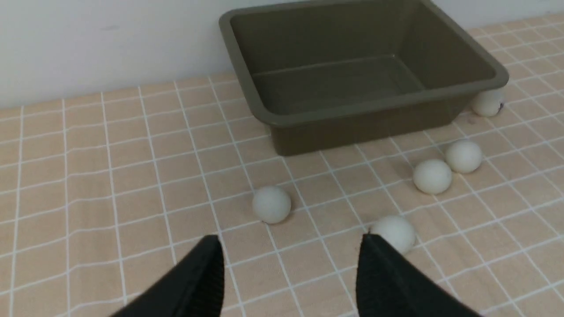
point x=531, y=250 camera depth ... 16.1 in.
depth order point x=94, y=43 vs point x=170, y=252 - farther ... Point x=94, y=43.
distance from camera to point x=510, y=60 ... 25.4 in.
viewer distance to point x=30, y=83 ... 19.8 in.
real distance point x=510, y=60 to point x=87, y=182 ... 25.4 in.
